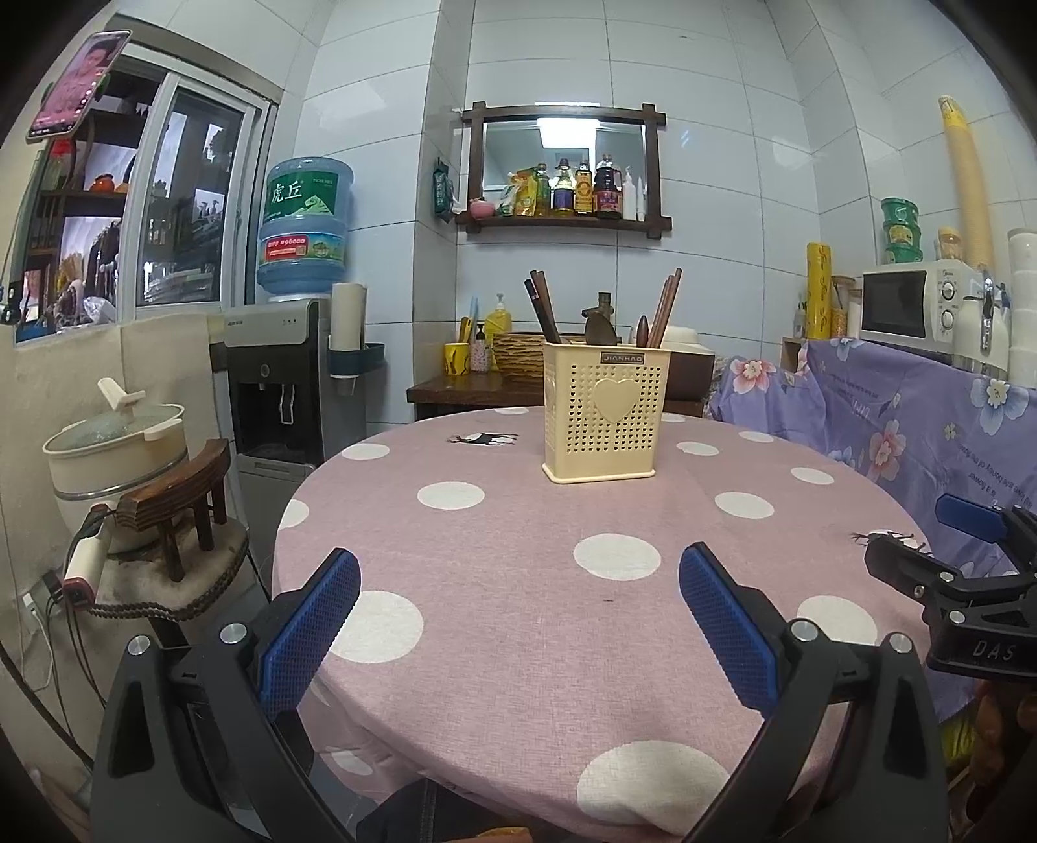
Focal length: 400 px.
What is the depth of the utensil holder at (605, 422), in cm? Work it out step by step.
Actual size ~ 15.1 cm
Edge pixels: (607, 347), (607, 479)
Size in pixels = 479 - 347 = 132 px
Distance = focal length * actual size / size in pixels = 400 * 15.1 / 132 = 45.8 cm
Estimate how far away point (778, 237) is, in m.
1.17
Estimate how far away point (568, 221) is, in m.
1.22
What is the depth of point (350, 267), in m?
1.03
